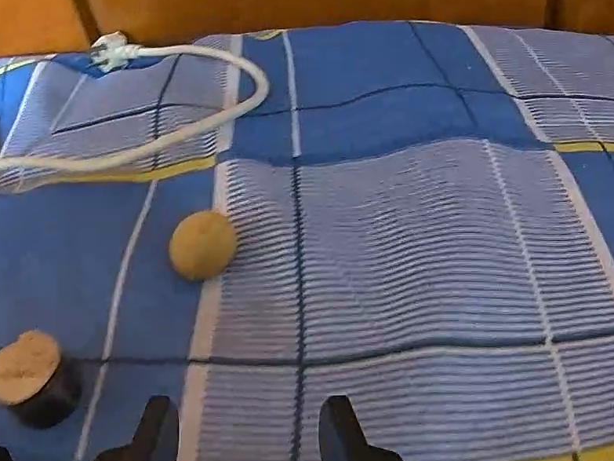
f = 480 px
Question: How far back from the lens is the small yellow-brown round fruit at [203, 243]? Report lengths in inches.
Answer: 7.5 inches

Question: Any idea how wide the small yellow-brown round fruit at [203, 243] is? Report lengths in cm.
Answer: 2.8 centimetres

